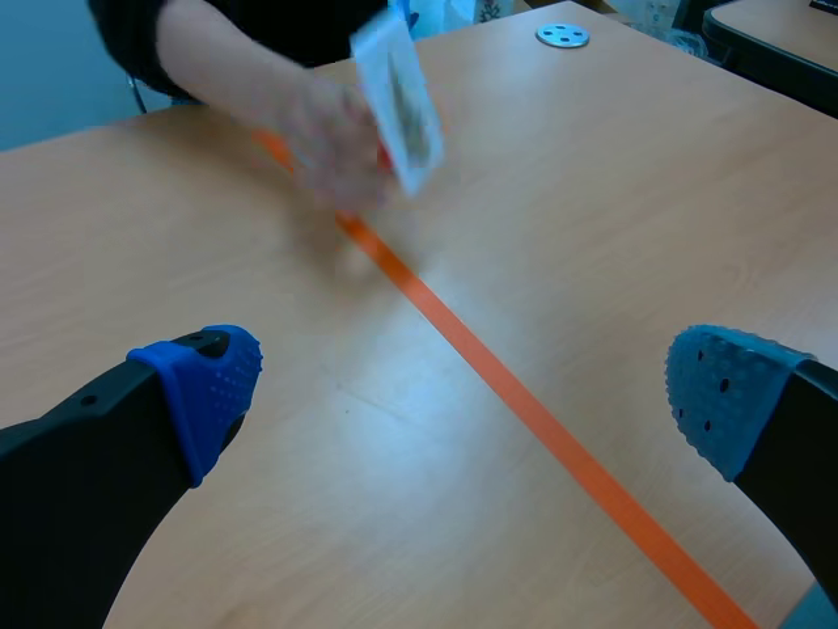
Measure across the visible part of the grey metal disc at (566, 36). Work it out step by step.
Real span ≈ 7.5 cm
Edge pixels: (537, 36), (588, 36)
Span in pixels = 588 - 537 = 51 px
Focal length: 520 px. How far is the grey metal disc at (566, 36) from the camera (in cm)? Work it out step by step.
Depth = focal length * real span / span in pixels = 520 * 7.5 / 51 = 76.5 cm
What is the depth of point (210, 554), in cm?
28.0
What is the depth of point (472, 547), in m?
0.289
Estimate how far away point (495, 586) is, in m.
0.276
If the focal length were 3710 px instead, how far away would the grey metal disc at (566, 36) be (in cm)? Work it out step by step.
Depth = focal length * real span / span in pixels = 3710 * 7.5 / 51 = 545.6 cm
